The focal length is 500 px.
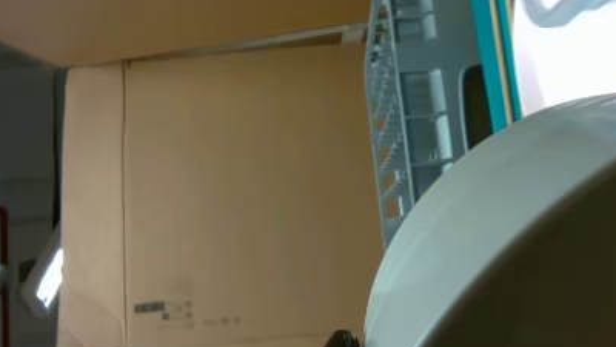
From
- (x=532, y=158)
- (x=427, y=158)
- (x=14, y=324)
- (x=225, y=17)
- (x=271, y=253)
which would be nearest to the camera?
(x=532, y=158)

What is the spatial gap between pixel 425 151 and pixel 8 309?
3460 mm

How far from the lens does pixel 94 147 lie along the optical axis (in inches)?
46.71

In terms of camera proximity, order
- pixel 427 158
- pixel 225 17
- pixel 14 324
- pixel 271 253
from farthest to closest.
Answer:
pixel 14 324 > pixel 271 253 > pixel 225 17 > pixel 427 158

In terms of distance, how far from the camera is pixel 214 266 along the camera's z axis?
1123 millimetres

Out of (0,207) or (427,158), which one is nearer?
(427,158)

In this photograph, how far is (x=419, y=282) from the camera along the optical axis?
0.237ft

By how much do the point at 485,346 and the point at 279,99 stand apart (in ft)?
3.572

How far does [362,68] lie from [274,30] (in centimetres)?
23.9

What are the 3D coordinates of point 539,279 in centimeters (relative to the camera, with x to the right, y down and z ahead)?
(5.4, 2.5, 11.1)

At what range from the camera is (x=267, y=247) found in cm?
112.1

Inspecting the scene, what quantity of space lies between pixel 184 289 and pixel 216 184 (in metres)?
0.238

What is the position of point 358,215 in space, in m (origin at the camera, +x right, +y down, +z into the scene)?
(0.115, 0.093, 1.118)

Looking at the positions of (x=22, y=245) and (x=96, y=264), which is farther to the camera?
(x=22, y=245)

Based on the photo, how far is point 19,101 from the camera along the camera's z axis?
11.106ft

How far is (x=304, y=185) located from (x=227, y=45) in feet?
1.172

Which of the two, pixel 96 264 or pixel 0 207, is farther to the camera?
pixel 0 207

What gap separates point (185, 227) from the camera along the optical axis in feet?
3.745

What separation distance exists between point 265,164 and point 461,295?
1.101 meters

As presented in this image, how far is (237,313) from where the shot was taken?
1103 mm

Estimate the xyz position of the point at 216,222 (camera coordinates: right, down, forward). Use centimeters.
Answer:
(-19.9, 10.9, 113.8)

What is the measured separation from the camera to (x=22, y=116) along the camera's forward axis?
3372mm

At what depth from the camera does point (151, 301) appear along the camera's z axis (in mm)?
1122
